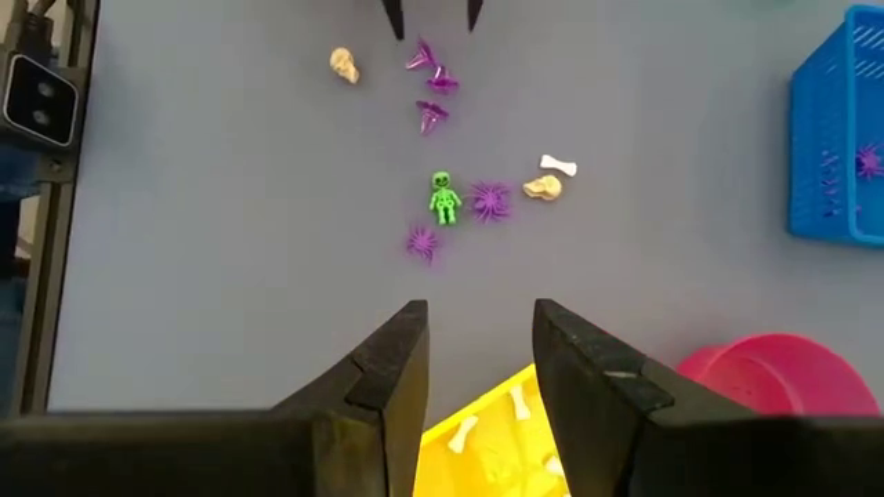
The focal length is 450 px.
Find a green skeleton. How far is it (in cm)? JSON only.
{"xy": [446, 202], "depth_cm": 29.4}
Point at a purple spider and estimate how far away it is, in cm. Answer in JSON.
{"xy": [489, 193], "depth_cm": 30.0}
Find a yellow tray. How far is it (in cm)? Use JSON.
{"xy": [504, 464], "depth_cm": 28.0}
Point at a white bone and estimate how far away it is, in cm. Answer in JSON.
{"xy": [550, 163], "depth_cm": 30.9}
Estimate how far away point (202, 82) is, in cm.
30.7
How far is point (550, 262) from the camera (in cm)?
30.2
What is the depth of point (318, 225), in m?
0.297
